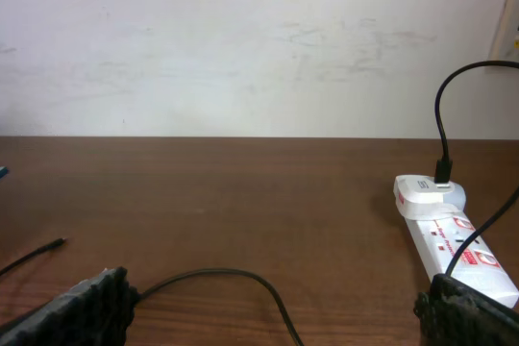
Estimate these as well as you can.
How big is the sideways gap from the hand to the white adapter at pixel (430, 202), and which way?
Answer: 16cm right
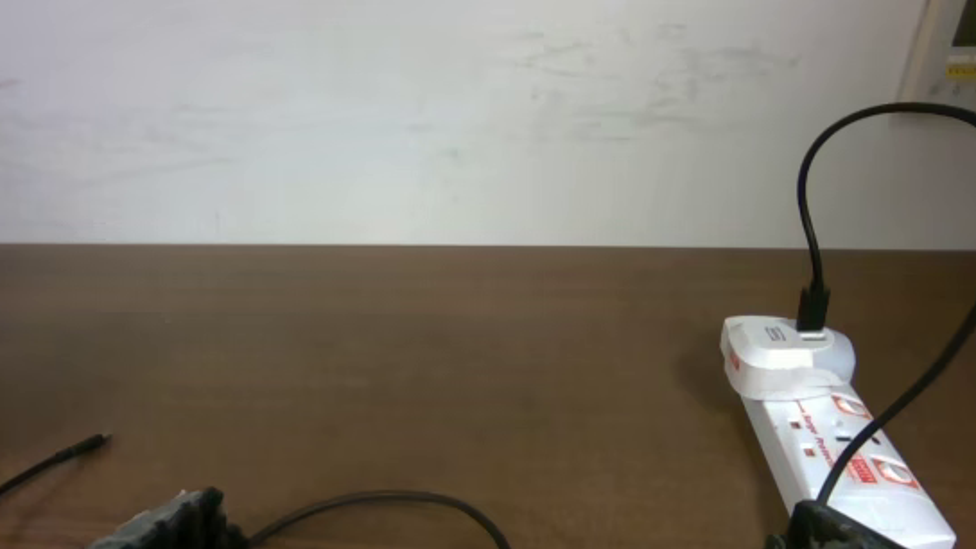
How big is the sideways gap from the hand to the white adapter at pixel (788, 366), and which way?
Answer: 16cm right
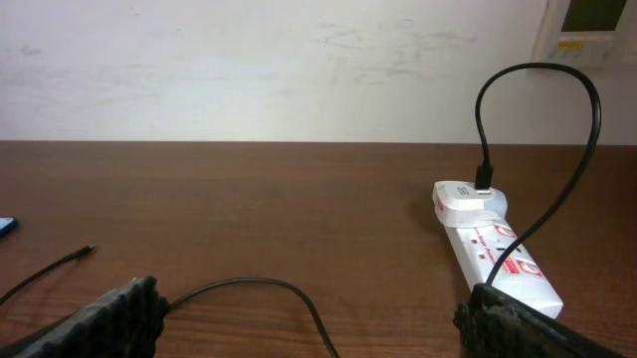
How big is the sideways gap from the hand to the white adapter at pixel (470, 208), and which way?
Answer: 16cm right
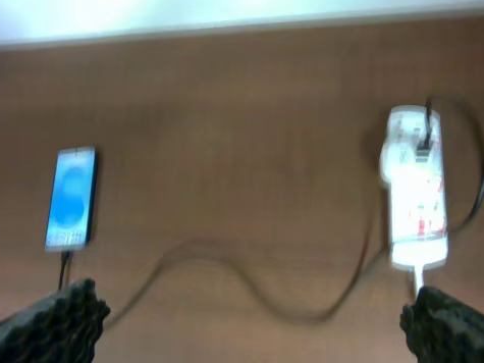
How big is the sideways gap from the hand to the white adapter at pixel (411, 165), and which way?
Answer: 19cm right
